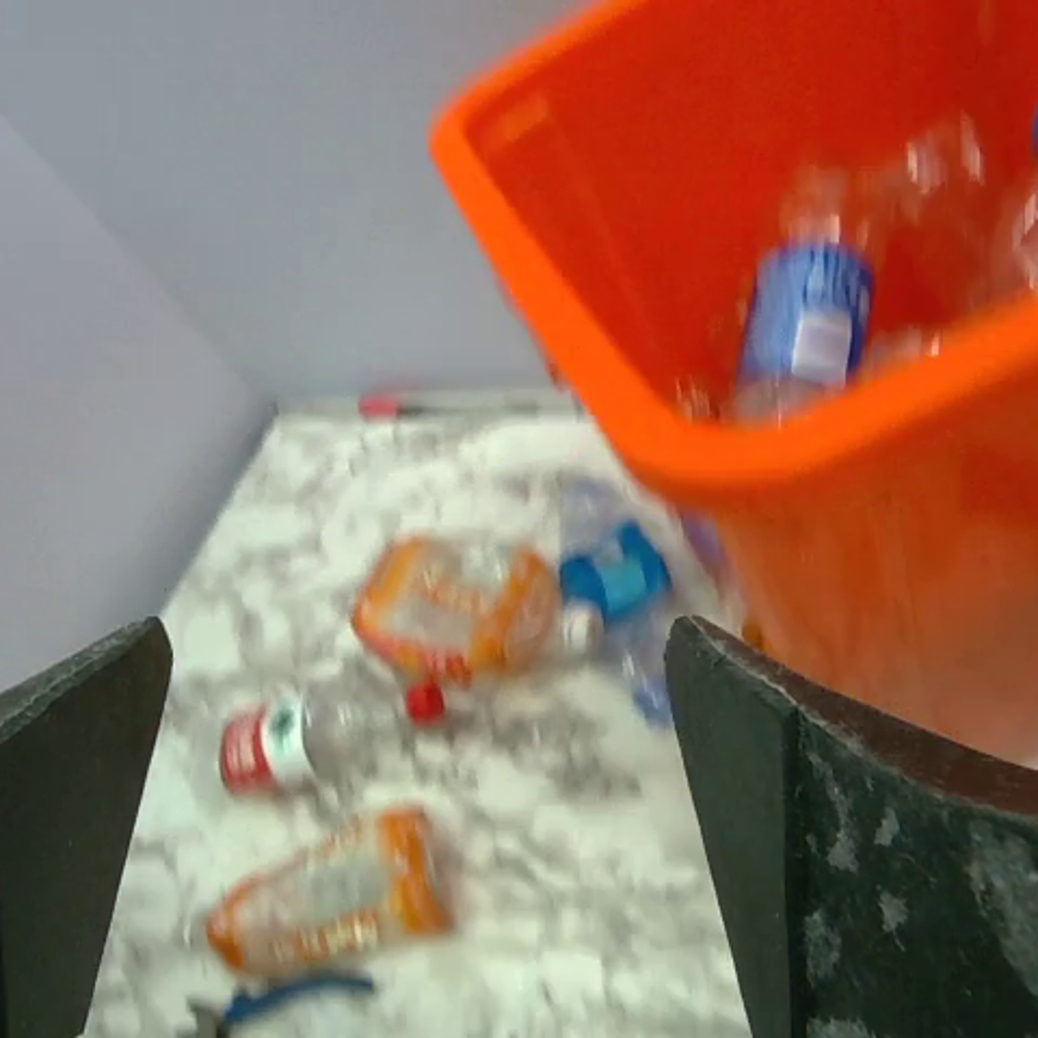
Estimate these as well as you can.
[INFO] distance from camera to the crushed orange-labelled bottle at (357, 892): 570 mm
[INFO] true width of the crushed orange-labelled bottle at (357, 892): 73 mm
